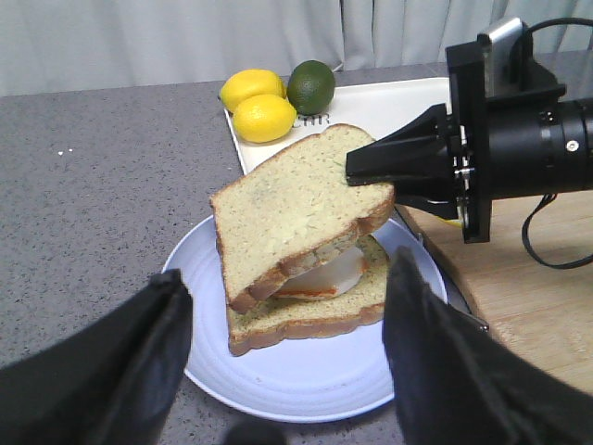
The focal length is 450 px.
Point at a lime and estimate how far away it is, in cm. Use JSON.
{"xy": [310, 85], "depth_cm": 60.1}
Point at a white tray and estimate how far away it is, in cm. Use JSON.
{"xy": [389, 103], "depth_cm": 67.2}
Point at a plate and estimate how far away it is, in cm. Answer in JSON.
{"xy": [296, 380], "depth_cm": 32.4}
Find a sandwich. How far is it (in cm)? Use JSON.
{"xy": [315, 311], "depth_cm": 34.5}
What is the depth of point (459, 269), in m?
0.389
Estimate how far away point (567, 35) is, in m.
0.831
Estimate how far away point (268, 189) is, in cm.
33.8
